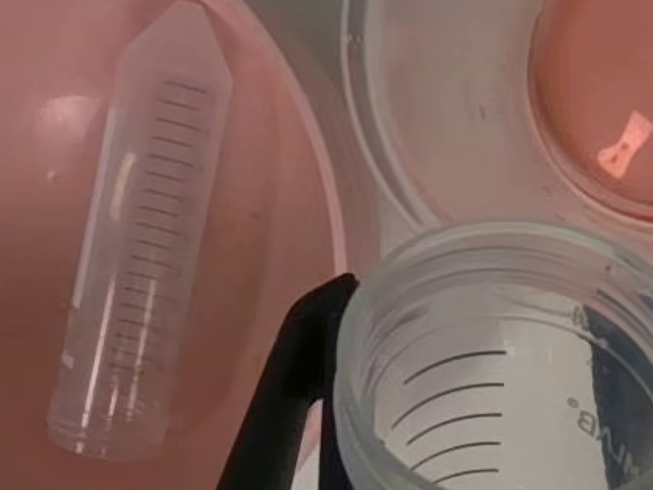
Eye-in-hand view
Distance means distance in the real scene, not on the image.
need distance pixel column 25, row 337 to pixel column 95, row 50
8.3 cm.

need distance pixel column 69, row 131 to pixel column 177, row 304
6.1 cm.

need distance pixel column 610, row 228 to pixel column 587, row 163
1.7 cm.

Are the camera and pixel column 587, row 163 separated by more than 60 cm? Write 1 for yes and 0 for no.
0

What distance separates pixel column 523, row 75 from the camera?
25.3 cm.

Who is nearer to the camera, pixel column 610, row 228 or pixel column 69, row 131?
Pixel column 610, row 228.

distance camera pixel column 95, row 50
27.5 cm.

